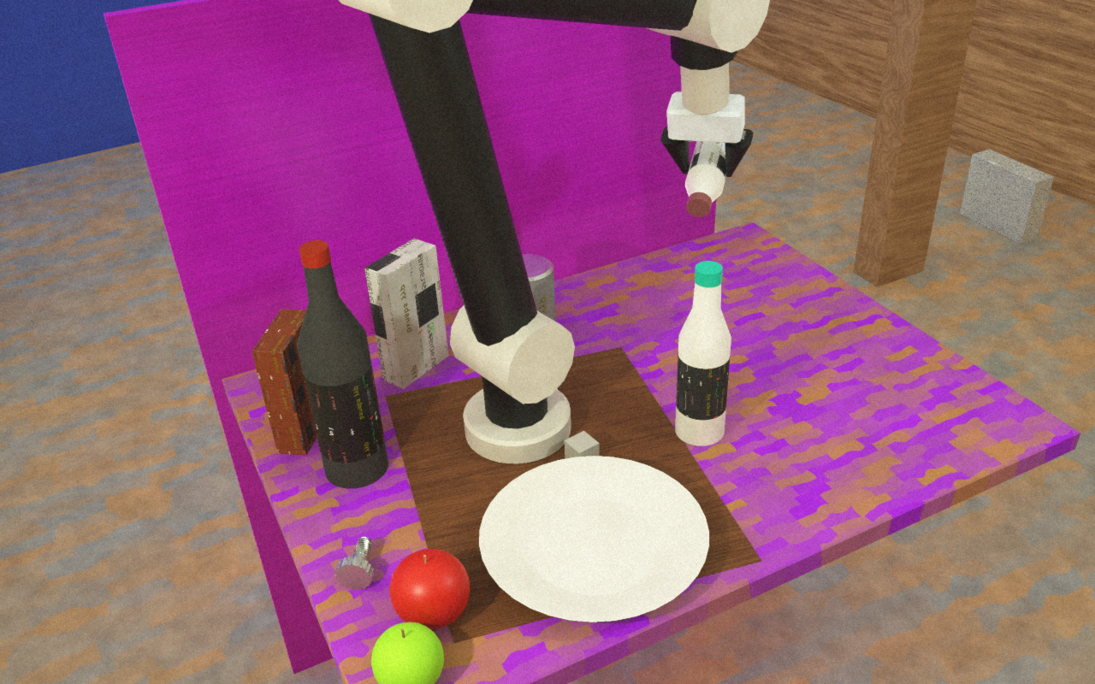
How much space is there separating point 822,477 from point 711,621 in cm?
88.1

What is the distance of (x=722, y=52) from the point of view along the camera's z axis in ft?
3.64

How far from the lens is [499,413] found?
1180mm

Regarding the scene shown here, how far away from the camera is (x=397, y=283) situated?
1.25 meters

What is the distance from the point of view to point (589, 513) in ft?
3.63

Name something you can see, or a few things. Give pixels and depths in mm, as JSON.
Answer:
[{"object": "box", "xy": [407, 312], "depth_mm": 1280}, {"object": "plate", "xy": [594, 539], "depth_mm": 1073}]

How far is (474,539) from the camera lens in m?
1.08

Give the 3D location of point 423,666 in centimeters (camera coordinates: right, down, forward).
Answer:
(-11.1, 29.2, 89.3)

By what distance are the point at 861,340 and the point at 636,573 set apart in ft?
1.77

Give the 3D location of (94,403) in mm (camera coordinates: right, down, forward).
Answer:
(-1194, 164, 2615)

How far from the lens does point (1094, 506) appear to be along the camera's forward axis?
2.15m

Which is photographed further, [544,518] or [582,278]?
[582,278]

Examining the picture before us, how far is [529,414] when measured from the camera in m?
1.18

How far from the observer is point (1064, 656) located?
183.6cm

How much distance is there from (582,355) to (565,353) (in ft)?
0.72

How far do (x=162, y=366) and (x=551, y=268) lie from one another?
1765 mm

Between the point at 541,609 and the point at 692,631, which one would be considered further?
the point at 692,631

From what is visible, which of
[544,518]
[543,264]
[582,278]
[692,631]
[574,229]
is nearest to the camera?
[544,518]
